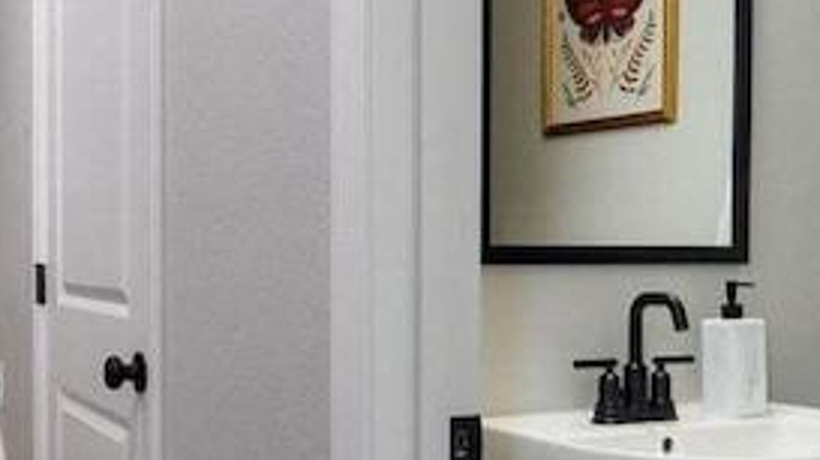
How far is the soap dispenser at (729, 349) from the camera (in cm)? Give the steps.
Edge pixels: (731, 279), (734, 417)
Physical size ≈ 21.1 cm
Apparent size = √((734 − 731)² + (417 − 279)²) = 138 px
Focal length ≈ 1140 px
Distance = focal length × physical size ÷ apparent size = 1140 × 21.1 ÷ 138 = 174.3 cm
